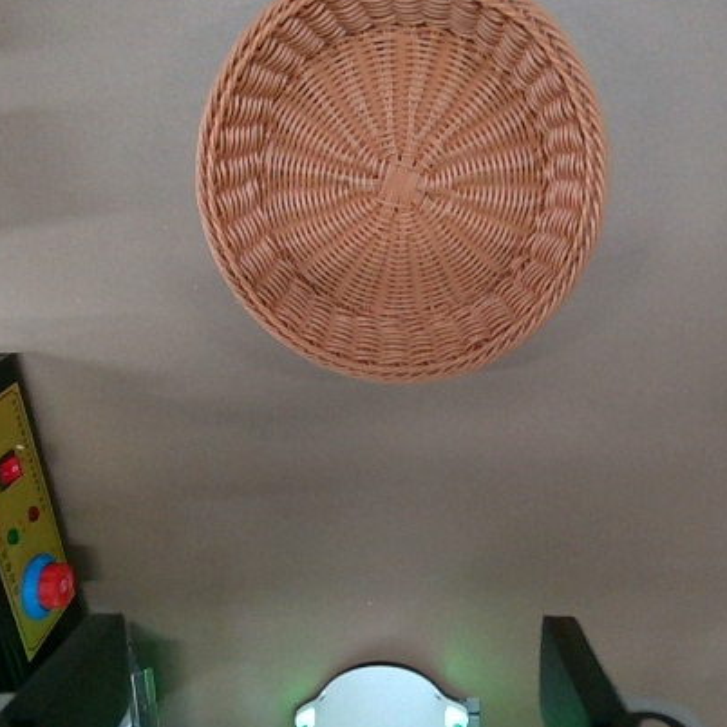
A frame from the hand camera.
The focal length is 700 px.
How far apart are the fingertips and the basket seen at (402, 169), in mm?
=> The basket seen at (402, 169) is 437 mm away.
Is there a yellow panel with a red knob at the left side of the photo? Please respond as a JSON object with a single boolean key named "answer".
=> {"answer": true}
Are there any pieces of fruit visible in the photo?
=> No, there are none.
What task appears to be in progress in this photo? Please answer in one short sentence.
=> The gripper appears to be positioned near a round wicker item, but the exact task is not clear.
